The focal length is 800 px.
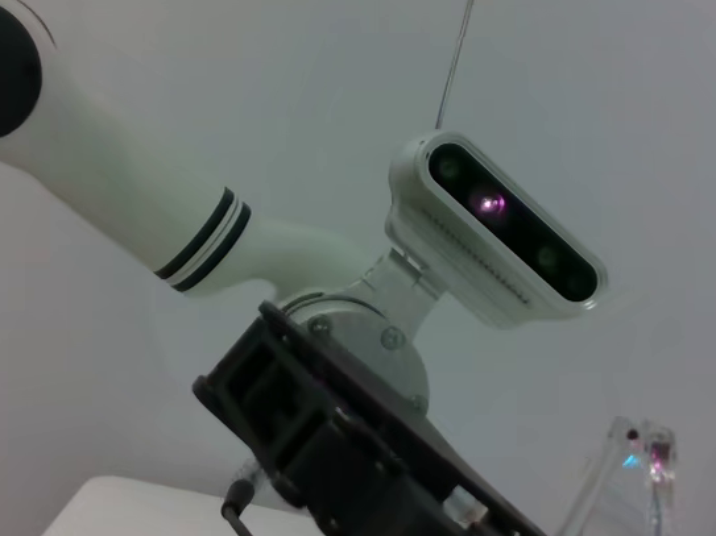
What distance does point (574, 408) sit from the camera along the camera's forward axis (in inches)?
29.57

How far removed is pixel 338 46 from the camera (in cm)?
73.1

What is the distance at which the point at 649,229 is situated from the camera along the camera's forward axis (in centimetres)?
73.3

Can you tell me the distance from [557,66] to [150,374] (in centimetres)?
46.8

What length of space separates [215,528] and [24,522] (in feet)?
0.729

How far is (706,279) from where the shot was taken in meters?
0.738

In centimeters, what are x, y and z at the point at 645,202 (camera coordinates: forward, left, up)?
(73.1, -26.1, 6.0)

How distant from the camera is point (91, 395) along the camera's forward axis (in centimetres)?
75.0

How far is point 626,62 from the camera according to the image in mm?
718

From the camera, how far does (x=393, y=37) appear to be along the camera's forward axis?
72.9 cm

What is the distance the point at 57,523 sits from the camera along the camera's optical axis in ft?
2.002

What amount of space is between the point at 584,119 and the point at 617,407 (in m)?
0.270

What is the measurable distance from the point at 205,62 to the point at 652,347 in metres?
0.489

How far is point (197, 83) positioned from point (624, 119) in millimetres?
390

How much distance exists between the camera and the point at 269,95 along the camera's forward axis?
0.737 meters

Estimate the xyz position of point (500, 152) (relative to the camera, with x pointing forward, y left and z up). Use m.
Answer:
(0.731, -0.130, 0.106)

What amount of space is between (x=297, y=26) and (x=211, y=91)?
98 mm

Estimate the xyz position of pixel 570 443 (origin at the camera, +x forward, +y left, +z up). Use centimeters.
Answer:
(75.5, -20.0, -16.5)
